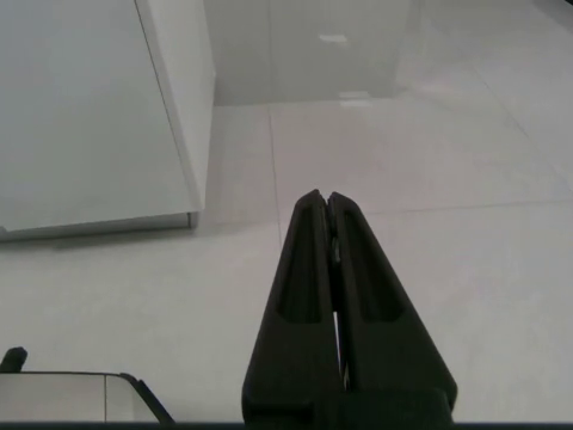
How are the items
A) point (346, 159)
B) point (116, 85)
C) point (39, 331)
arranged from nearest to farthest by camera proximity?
point (116, 85) < point (39, 331) < point (346, 159)

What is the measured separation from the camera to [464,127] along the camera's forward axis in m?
1.113

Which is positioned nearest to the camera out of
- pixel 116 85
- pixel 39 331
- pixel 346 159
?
pixel 116 85

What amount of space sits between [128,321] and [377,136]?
78.0cm

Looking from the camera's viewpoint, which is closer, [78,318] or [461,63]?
[78,318]

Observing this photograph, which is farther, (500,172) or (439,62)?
(439,62)

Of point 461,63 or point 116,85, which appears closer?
point 116,85

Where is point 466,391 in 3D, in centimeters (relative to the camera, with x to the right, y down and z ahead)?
(30.7, 30.0, 65.8)

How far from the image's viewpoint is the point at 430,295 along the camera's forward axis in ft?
2.572

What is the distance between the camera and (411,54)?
1.376 meters

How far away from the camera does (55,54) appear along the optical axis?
563 millimetres

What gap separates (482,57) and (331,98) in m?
0.576

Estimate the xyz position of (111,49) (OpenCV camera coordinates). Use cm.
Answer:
(-24.4, -23.2, 56.3)

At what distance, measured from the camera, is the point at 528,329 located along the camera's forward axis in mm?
726

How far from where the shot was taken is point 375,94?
1.292 metres

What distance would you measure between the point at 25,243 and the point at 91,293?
0.237 m

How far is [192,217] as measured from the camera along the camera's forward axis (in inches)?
35.92

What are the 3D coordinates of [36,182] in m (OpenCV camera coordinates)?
(-0.452, -0.059, 0.733)

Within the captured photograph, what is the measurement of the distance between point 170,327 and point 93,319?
157mm

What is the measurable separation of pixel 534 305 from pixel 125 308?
0.808 metres

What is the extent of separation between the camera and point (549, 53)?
1.351m

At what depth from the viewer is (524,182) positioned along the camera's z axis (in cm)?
97.0

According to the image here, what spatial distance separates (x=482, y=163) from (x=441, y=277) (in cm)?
39.0
